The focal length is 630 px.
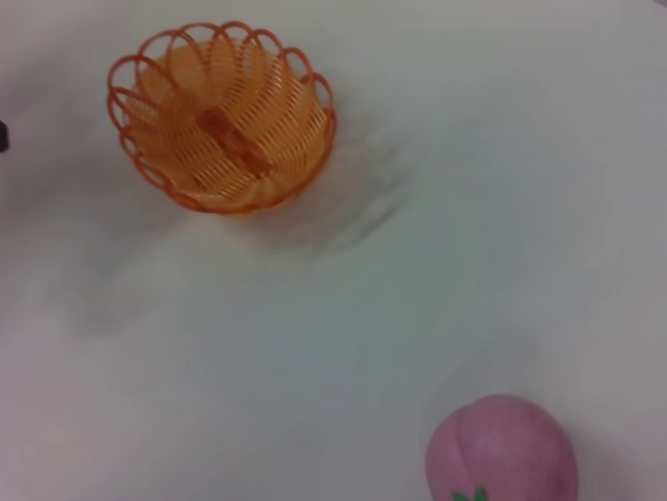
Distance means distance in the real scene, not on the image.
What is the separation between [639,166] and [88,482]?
1.165ft

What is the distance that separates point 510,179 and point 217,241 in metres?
0.186

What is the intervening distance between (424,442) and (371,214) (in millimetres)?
141

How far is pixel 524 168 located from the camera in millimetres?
387

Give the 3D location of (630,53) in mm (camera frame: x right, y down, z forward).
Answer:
(189, -130, 417)

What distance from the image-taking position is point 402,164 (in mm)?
406

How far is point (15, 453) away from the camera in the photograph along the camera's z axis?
13.91 inches

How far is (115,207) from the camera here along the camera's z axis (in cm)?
43.3

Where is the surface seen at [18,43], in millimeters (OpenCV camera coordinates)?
(-278, -180, 549)

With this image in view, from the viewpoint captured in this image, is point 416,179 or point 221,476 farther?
point 416,179

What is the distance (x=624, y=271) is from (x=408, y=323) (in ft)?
0.390

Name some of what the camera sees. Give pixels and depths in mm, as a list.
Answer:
- peach (500, 452): 259 mm
- basket (221, 116): 448 mm

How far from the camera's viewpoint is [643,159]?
37.5 centimetres

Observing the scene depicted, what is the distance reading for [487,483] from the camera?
0.838 feet

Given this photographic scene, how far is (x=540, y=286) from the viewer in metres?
0.346

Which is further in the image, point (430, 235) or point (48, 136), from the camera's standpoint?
point (48, 136)

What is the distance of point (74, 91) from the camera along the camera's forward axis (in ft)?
1.648

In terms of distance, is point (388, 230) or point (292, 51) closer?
point (388, 230)
